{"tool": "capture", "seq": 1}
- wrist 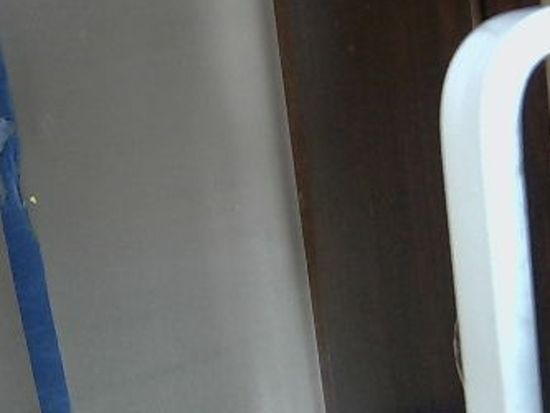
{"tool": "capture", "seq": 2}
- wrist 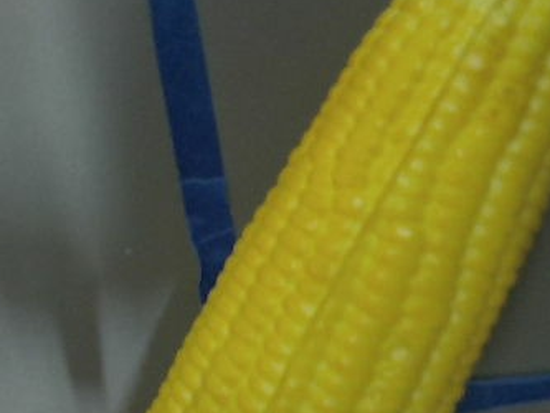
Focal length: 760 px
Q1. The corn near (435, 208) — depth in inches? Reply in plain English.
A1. Estimated at 5.1 in.

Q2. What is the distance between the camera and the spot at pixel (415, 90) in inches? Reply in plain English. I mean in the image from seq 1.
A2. 8.0 in or so.

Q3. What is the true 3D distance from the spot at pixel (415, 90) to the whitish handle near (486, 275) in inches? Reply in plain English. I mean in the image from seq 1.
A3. Roughly 2.9 in in a straight line.

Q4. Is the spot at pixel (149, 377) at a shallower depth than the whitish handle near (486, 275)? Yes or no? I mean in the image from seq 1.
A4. no

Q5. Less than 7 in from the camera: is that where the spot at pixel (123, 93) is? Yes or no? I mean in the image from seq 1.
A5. no

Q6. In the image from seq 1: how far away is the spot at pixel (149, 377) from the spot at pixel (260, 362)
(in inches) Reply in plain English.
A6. Estimated: 1.7 in.

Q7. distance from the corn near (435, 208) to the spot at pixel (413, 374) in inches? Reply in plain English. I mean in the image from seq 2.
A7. They're about 1.2 in apart.

